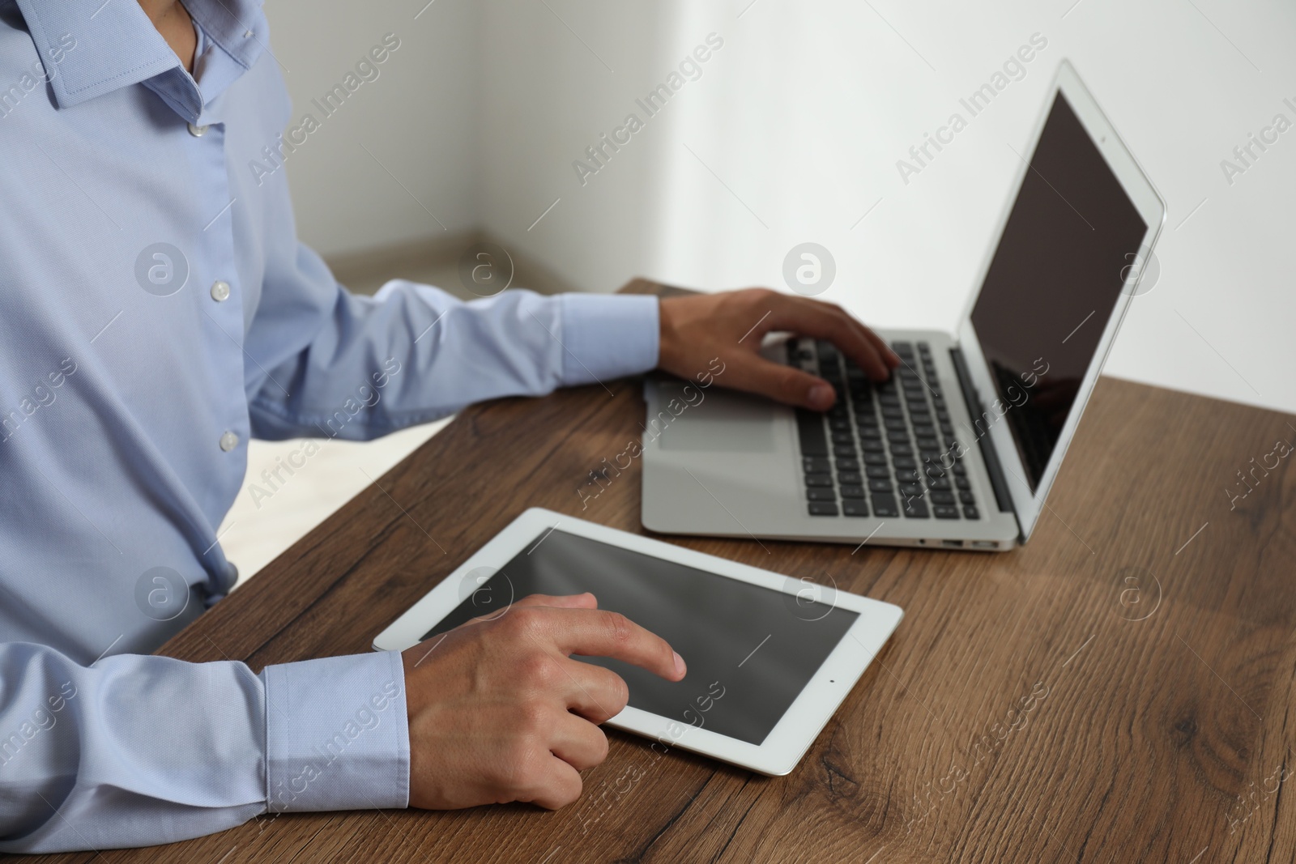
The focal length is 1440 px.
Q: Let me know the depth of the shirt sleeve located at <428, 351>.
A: Maybe 912 mm.
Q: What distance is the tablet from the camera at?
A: It's about 719 mm away.
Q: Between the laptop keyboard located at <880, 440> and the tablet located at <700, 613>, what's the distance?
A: Just about 197 mm.
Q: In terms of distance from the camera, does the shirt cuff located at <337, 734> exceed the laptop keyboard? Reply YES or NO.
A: NO
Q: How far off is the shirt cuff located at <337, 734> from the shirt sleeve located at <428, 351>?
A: I'd say 336 mm.
